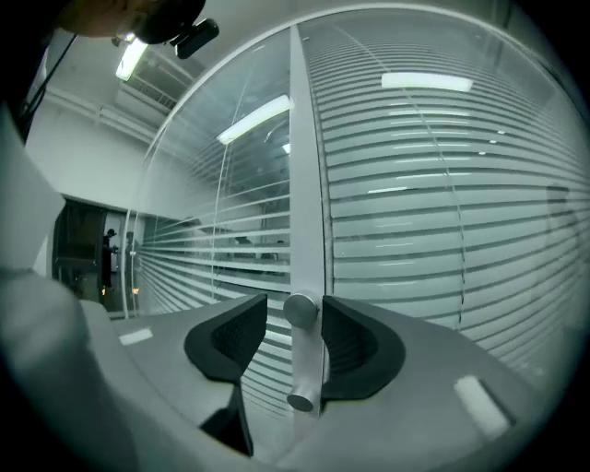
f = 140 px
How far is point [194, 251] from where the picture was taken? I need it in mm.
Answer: 257 mm.
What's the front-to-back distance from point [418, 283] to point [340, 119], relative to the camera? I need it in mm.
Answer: 50 mm.
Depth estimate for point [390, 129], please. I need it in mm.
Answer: 119 mm.
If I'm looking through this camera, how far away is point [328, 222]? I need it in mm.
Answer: 132 mm.
